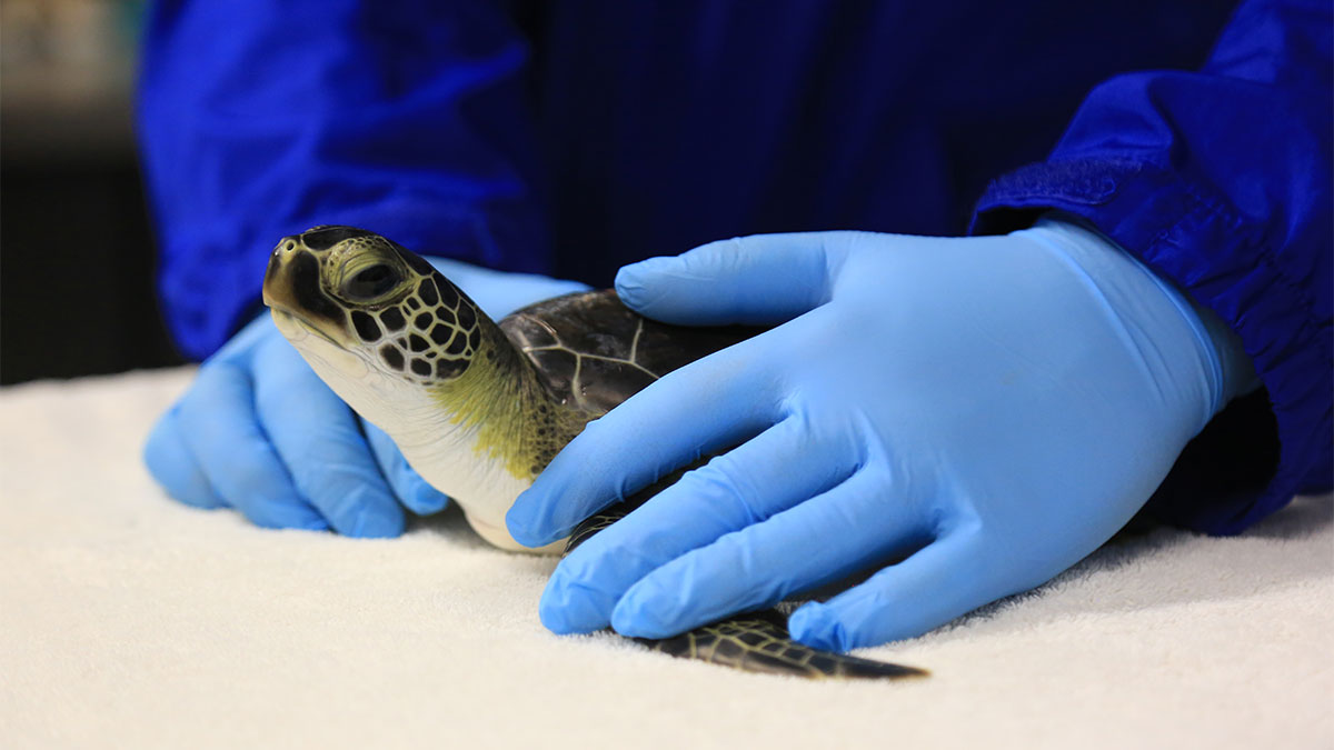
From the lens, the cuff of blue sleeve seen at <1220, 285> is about 36.9cm away.
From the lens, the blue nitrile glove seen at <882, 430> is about 33.3cm away.
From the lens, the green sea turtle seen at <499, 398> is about 36.4cm away.
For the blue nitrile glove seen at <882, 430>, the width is 9.8cm.
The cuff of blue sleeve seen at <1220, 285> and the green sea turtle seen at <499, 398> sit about 19.0cm from each other.
